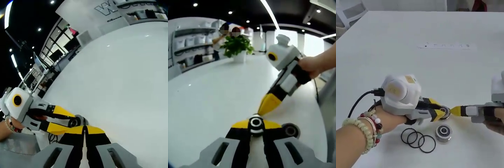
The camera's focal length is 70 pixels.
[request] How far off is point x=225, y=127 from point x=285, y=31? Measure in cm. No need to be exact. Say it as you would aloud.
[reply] Five hundred sixty-eight centimetres.
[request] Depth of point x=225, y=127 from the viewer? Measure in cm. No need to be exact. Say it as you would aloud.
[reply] Thirteen centimetres.
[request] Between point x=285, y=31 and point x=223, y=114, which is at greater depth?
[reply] Point x=285, y=31.
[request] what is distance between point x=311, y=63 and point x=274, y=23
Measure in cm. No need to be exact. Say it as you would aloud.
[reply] Four hundred fifty-two centimetres.
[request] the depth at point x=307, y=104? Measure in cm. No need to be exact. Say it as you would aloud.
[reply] Seventeen centimetres.
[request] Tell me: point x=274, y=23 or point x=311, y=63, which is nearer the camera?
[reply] Point x=311, y=63.
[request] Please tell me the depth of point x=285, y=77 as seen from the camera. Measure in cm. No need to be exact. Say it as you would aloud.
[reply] Thirteen centimetres.
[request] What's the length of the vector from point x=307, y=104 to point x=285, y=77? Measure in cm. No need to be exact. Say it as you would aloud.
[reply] Thirteen centimetres.
